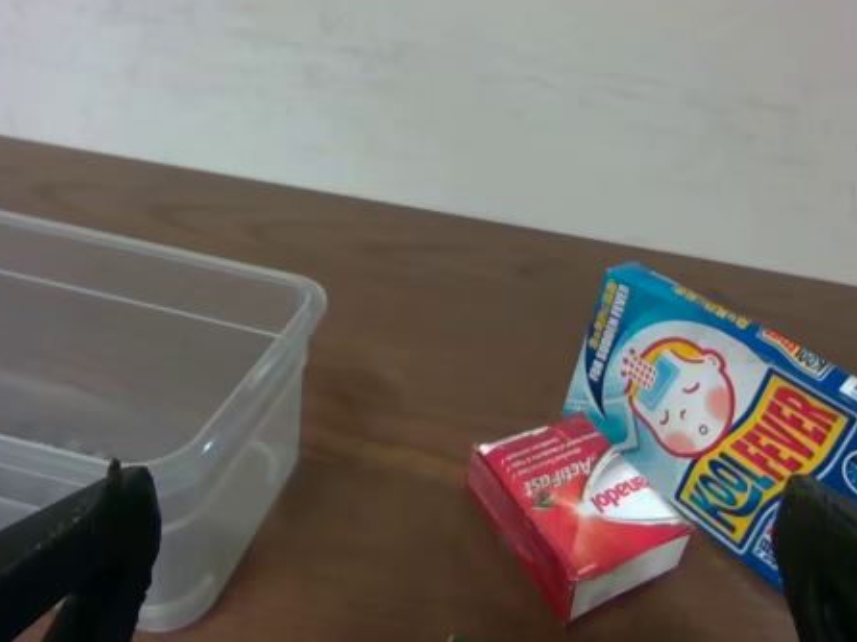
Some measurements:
Q1. If you guide a person sharing the camera's view toward the blue box at (729, 412) by clock directions, with 12 straight ahead, is it closer to 3 o'clock or 9 o'clock? Return JSON.
A1. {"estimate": "3 o'clock"}

Q2. Which way, right or left, would I slide the gripper in a photo edit to move it toward the red packet at (592, 529)? Return JSON.
A2. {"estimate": "right"}

Q3. Because of the red packet at (592, 529), which side of the frame is the safe lane, right or left? Return JSON.
A3. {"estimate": "left"}

